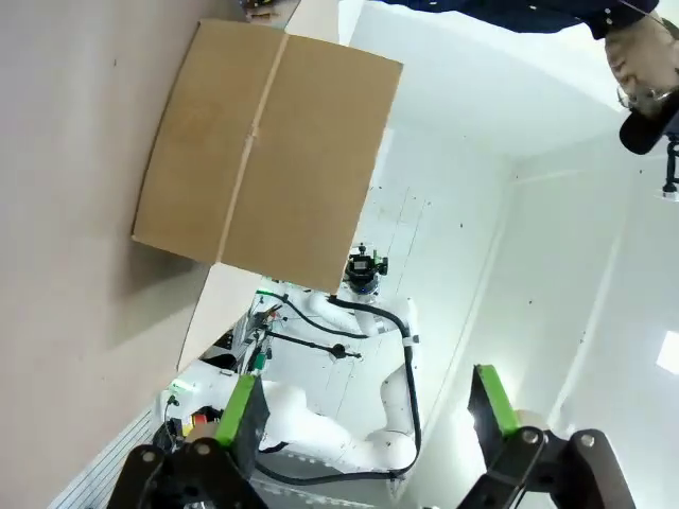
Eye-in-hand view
The actual distance between the box at (x=265, y=148) and the point at (x=428, y=243) is close to 3.0 m.
Out of the point at (x=464, y=362) and the box at (x=265, y=148), the one further from the camera is the point at (x=464, y=362).
From the camera's viewpoint, the farther of the point at (x=163, y=379) and the point at (x=573, y=454) is the point at (x=163, y=379).
The depth of the point at (x=441, y=474) is 2.8 m.
The range from the camera to the point at (x=171, y=76) is 0.3 m.
The vector from the point at (x=573, y=454) to the point at (x=171, y=76) has a length of 0.4 m.
The image puts the point at (x=382, y=207) at a depth of 3.3 m.
